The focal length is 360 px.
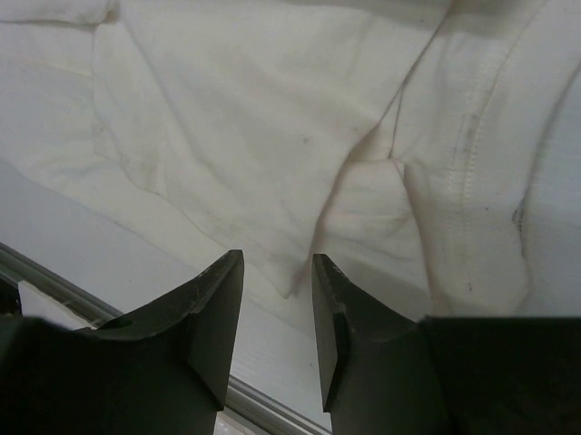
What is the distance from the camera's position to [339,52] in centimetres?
16.2

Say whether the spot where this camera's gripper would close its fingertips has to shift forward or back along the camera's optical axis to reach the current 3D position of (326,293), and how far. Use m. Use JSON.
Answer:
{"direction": "back", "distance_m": 0.050}

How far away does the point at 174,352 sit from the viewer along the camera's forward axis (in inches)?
2.46

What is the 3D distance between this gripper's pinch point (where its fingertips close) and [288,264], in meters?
0.05

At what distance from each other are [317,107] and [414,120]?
0.05 m

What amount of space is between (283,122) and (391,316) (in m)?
0.13

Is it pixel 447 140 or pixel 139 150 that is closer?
pixel 447 140

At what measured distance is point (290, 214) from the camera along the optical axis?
0.634ft

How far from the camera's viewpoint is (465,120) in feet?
0.47

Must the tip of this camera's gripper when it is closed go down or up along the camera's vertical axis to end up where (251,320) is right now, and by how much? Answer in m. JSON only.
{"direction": "down", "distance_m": 0.046}

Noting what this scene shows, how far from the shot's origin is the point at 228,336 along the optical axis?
119 mm

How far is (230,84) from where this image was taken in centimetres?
19.8

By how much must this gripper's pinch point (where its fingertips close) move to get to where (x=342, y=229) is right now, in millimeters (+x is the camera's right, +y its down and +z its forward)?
(32, -13, 28)

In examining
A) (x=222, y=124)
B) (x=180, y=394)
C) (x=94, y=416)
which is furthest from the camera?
(x=222, y=124)

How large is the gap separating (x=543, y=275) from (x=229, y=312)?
4.85 inches

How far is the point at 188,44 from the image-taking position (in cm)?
20.8

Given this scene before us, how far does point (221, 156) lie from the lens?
8.36 inches

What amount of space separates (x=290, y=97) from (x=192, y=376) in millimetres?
145

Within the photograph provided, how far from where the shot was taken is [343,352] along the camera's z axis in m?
0.07

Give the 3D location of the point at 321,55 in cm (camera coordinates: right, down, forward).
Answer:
(1.5, -7.9, 16.7)

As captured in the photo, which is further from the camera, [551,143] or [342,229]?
[342,229]

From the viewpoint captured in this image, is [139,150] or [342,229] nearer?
[342,229]

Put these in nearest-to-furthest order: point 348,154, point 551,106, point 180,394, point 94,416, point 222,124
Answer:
point 94,416
point 180,394
point 551,106
point 348,154
point 222,124

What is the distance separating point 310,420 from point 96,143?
0.822 feet

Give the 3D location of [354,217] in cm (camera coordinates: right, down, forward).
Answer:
(3.0, -0.2, 17.0)

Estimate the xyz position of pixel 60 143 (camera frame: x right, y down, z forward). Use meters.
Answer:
(-0.198, -0.068, 0.302)

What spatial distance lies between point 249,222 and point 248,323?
0.07 metres
